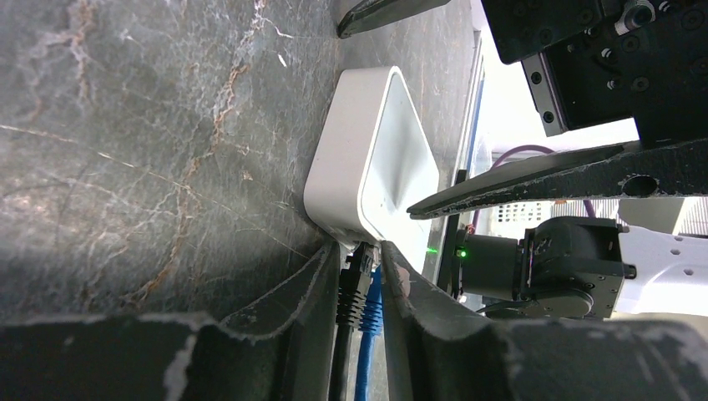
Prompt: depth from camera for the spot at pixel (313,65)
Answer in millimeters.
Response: Roughly 131 millimeters.

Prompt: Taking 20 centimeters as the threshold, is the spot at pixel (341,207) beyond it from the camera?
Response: No.

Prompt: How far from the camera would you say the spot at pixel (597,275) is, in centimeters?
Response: Roughly 29.1 centimeters.

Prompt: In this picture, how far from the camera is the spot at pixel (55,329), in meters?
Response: Roughly 0.034 meters.

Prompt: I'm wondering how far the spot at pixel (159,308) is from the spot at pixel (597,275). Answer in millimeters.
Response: Roughly 320 millimeters.

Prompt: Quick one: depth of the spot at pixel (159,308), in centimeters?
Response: Roughly 8.2 centimeters.

